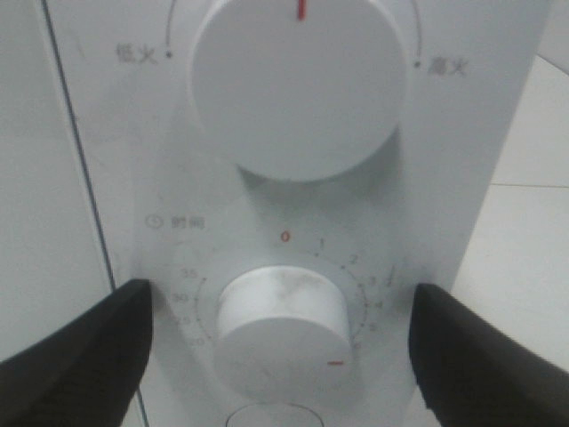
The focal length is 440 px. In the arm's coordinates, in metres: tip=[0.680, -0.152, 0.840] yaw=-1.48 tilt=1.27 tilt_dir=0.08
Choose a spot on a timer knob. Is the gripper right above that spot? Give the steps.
Timer knob: at (283, 315)
Going straight down, the gripper lands at: (285, 312)
Error right in the image: about -0.002 m
Error up in the image: about -0.009 m
Image right, in the arm's axes = (cos(yaw), sin(yaw)) = (cos(-1.48), sin(-1.48)) = (0.091, -0.996)
Image up, in the arm's axes = (-sin(yaw), cos(yaw)) = (0.996, 0.091)
Move = error right * image right + error up * image up = -0.002 * (0.091, -0.996) + (-0.009) * (0.996, 0.091) = (-0.009, 0.001) m
Target = tip + move = (0.680, -0.152) + (-0.009, 0.001) = (0.671, -0.151) m
Length of the move = sqrt((-0.009)^2 + 0.001^2) = 0.009 m
Lined up (within 0.02 m)? 0.009 < 0.02, so yes
